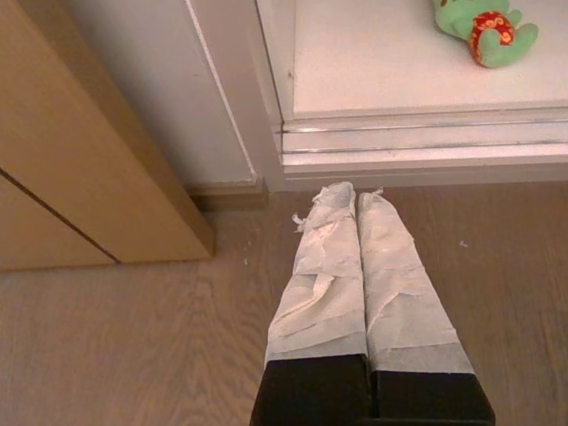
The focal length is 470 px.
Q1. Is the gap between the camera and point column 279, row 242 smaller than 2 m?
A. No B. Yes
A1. B.

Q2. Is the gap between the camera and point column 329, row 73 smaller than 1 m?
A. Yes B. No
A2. A.

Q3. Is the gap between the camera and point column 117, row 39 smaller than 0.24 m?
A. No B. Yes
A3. A.

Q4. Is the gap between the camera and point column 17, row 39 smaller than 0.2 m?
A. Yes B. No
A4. B.

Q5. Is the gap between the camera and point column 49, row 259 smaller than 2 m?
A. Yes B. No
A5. A.

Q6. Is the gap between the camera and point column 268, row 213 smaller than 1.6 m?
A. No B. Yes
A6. B.

